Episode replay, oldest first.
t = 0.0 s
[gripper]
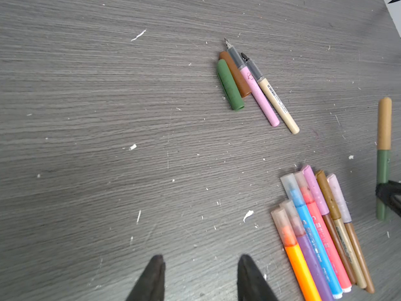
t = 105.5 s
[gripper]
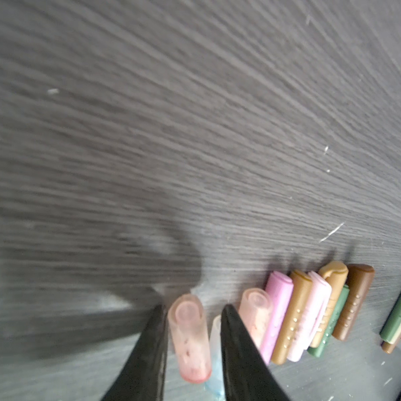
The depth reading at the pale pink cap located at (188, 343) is four inches.
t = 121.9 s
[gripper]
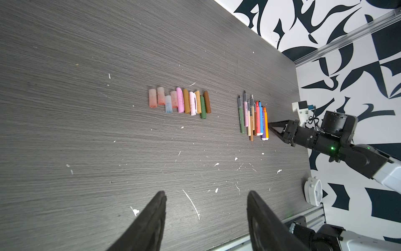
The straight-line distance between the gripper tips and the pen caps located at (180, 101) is eleven inches.
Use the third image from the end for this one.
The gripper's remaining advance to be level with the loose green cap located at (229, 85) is eight inches.
